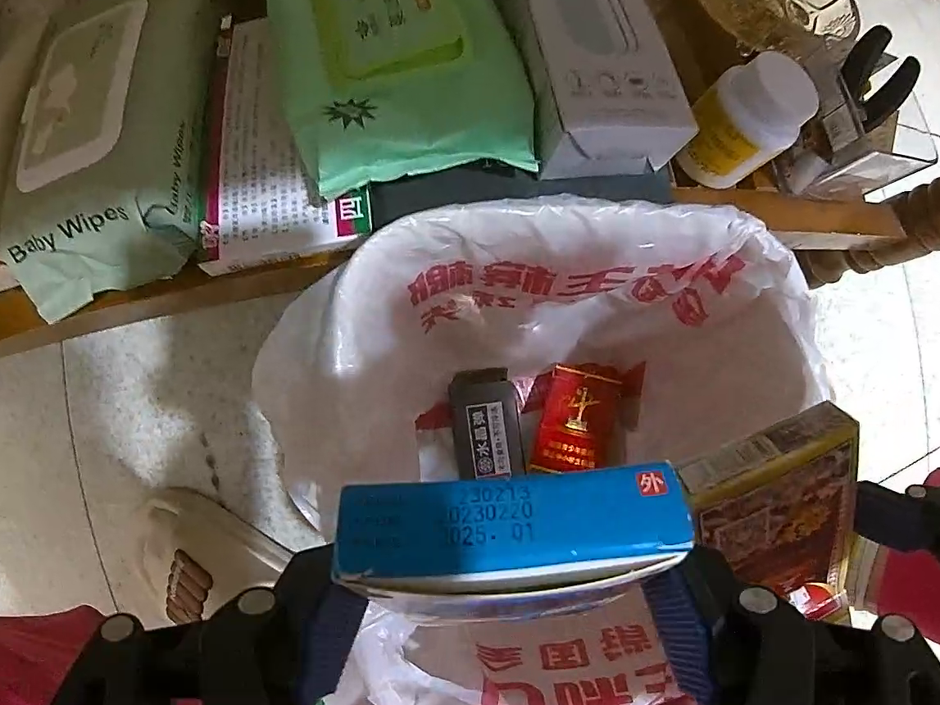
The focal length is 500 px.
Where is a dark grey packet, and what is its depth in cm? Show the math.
Position in the image: (483, 427)
Opposite edges: (452, 427), (519, 420)
Apparent size = sqrt((519 - 452)^2 + (427 - 420)^2) = 67 px
Actual size ≈ 5.1 cm
Distance = focal length * actual size / apparent size = 500 * 5.1 / 67 = 38.1 cm
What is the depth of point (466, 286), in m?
0.257
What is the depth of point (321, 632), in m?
0.073
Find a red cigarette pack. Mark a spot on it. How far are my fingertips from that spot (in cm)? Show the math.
Where the fingertips would meet: pixel (505, 505), depth ≈ 13.1 cm
Red cigarette pack: pixel (578, 423), depth ≈ 38.3 cm
Ahead = object depth - fingertip depth = 38.3 - 13.1 = 25.2 cm
Right of the fingertips ≈ 5.5 cm
Down from the fingertips ≈ 0.3 cm
Straight-line distance = sqrt(ahead^2 + right^2 + down^2) = sqrt(25.2^2 + 5.5^2 + 0.3^2) = 25.8 cm
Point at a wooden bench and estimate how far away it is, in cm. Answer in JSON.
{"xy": [127, 308], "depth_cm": 21.0}
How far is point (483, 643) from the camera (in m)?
0.243
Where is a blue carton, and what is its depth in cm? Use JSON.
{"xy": [512, 521], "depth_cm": 7.9}
